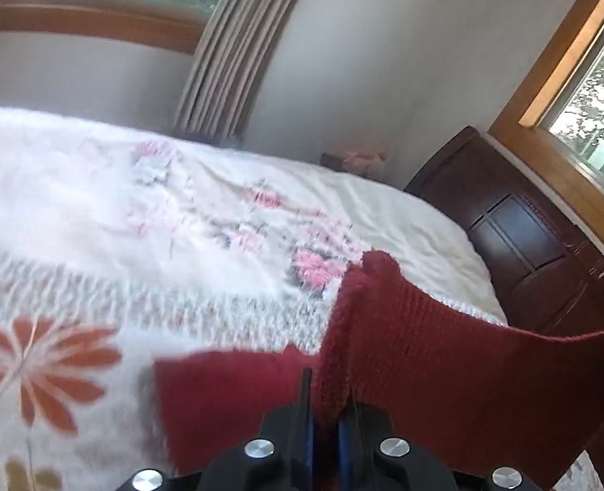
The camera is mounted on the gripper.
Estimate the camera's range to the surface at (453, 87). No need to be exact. Maybe 1.88 m.
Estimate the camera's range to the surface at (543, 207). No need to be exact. Maybe 1.22 m.
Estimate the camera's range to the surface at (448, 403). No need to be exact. Maybe 0.14 m.
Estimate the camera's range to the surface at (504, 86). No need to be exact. Maybe 1.56 m.
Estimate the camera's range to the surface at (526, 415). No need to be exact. Maybe 0.15 m.
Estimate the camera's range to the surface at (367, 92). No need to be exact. Maybe 1.96 m.
